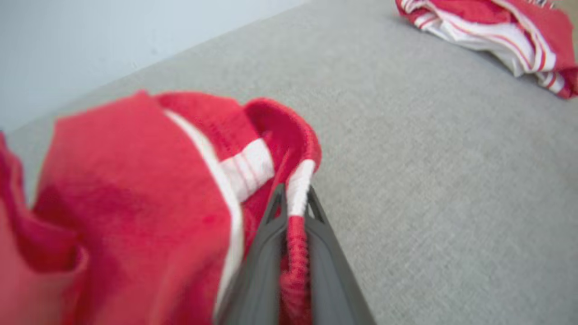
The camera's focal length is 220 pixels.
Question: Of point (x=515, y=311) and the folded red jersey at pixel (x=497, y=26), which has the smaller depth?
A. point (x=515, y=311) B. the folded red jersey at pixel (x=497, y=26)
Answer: A.

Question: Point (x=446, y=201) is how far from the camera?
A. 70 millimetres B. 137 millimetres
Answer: B.

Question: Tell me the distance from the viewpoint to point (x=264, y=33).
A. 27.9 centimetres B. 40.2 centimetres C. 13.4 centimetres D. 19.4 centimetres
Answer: A.

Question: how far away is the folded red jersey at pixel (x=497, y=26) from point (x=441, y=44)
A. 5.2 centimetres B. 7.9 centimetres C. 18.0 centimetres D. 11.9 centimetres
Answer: A.

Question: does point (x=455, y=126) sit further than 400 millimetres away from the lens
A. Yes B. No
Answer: B.

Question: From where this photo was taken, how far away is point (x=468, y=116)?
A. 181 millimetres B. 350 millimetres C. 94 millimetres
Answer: A.

